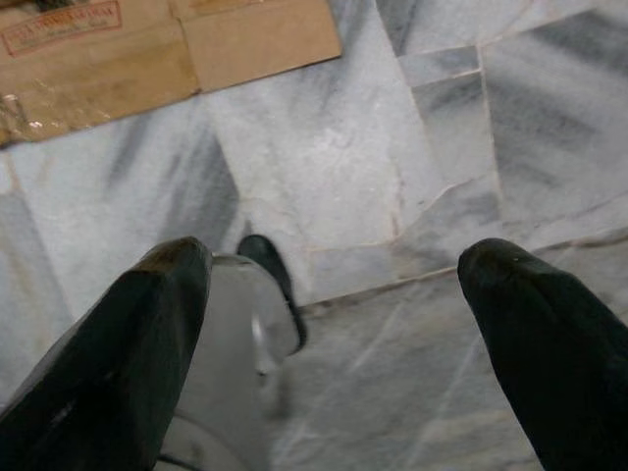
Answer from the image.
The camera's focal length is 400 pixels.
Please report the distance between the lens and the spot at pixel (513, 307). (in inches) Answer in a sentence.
Looking through the camera, the spot at pixel (513, 307) is about 3.0 in away.
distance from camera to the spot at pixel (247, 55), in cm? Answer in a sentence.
Along the camera's viewing axis, the spot at pixel (247, 55) is 61.2 cm out.
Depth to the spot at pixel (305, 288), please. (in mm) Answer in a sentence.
The distance between the lens and the spot at pixel (305, 288) is 631 mm.
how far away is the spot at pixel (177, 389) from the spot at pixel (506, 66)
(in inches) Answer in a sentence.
The vector from the spot at pixel (506, 66) to the spot at pixel (177, 389) has a length of 28.4 in.
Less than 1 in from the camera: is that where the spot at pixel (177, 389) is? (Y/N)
N
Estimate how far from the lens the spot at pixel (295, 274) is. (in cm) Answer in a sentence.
The spot at pixel (295, 274) has a depth from the camera of 62.9 cm.
